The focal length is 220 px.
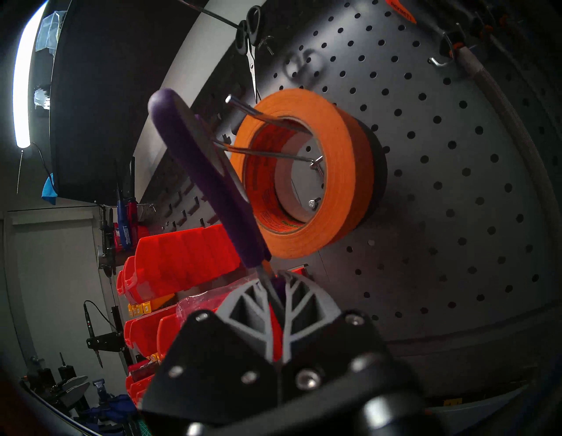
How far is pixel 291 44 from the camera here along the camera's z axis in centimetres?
26.0

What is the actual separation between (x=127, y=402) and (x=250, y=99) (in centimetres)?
90.3

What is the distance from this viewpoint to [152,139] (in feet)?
3.117

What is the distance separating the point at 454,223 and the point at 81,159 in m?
1.025

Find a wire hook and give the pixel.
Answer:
(244,106)

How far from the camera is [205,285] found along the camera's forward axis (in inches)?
17.58

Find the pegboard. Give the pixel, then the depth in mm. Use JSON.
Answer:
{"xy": [457, 182], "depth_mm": 156}

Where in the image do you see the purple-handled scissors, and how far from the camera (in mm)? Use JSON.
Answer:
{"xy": [210, 182], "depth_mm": 79}

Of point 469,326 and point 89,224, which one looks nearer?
point 469,326

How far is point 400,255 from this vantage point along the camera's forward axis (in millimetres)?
192

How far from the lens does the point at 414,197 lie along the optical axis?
181mm

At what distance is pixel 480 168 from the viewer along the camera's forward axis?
0.142 metres

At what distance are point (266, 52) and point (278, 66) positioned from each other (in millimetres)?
41

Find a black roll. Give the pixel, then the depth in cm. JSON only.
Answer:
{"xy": [377, 171], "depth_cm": 15.3}

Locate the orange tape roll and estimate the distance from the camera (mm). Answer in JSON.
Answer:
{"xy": [334, 182], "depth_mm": 130}

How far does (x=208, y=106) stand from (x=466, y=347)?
0.518 metres

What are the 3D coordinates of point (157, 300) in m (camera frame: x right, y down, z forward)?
(-0.310, 0.219, 0.522)

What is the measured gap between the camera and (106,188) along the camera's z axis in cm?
88.3

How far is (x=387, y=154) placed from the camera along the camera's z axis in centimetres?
19.4

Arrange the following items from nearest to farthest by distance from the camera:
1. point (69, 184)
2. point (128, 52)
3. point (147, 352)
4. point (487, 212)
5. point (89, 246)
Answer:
point (487, 212) → point (147, 352) → point (128, 52) → point (69, 184) → point (89, 246)

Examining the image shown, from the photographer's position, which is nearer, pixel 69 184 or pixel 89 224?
pixel 69 184

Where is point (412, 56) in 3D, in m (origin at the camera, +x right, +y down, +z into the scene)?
(0.126, -0.148, 0.167)
